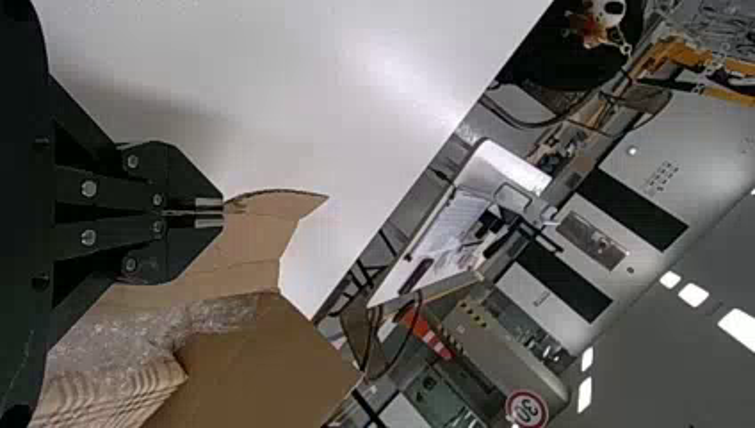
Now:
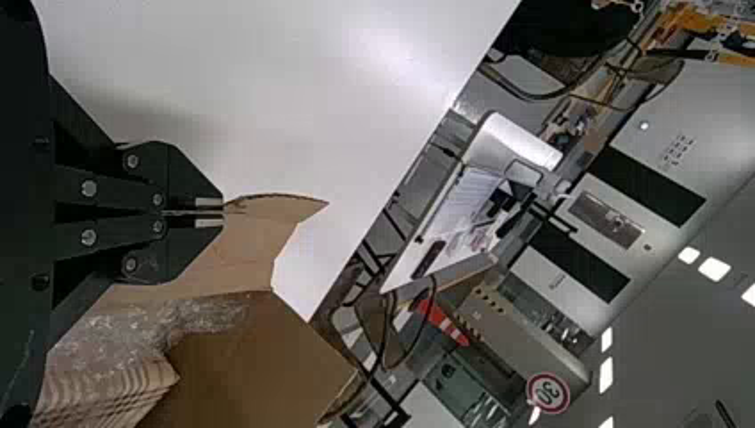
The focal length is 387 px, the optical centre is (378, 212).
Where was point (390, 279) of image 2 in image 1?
[378, 294]
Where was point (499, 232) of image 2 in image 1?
[486, 253]
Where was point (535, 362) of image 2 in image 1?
[515, 379]
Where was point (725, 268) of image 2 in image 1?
[704, 295]
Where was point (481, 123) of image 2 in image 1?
[474, 149]
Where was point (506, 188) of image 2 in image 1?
[495, 210]
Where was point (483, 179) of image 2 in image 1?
[473, 201]
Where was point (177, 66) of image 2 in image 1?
[200, 113]
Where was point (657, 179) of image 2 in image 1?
[643, 203]
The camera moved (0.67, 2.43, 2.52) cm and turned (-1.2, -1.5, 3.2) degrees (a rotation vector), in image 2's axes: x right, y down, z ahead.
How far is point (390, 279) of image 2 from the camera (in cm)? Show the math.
Same point in image 1: (378, 294)
Lens distortion: small
With the camera's turn undone = (378, 294) rotated by (1.2, 1.5, -3.2) degrees = (392, 285)
Parallax in y = 285 - 279 = 6 px, too small to triangulate
Depth by eye ≈ 113.0 cm
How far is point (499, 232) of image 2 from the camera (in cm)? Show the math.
Same point in image 1: (486, 253)
Lens distortion: small
With the camera's turn undone = (486, 253) rotated by (1.2, 1.5, -3.2) degrees = (499, 239)
Parallax in y = 239 - 232 = 7 px, too small to triangulate
Depth by eye ≈ 137.5 cm
